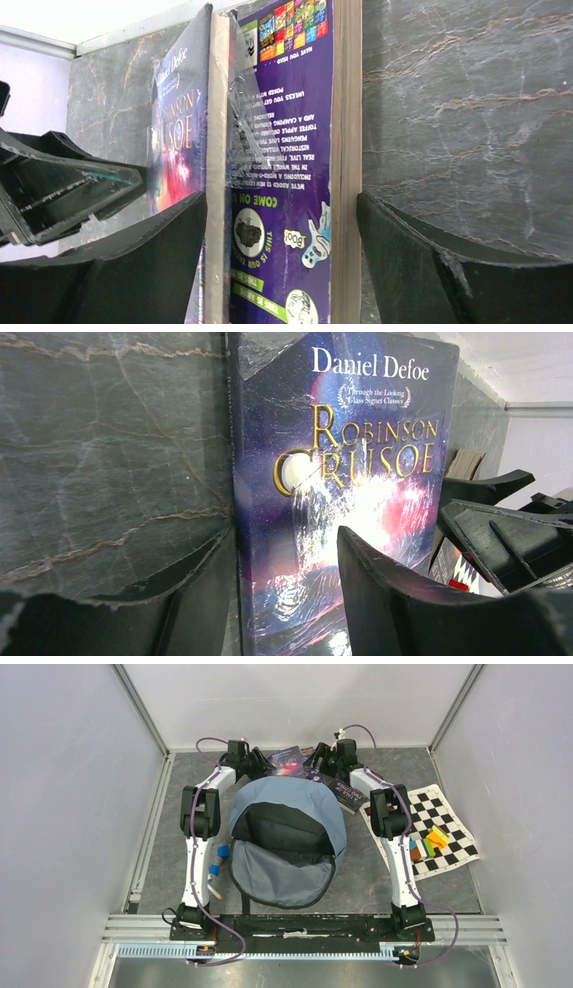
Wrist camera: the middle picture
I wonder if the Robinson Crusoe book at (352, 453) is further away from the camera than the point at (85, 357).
Yes
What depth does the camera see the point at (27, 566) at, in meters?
Depth: 0.096 m.
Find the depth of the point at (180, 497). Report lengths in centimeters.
It's about 12.9 cm away.
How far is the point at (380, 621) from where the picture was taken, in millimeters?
Roughly 75 mm.
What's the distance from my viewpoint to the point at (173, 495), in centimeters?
Approximately 12.6 cm.
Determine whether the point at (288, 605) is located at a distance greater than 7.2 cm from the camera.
Yes
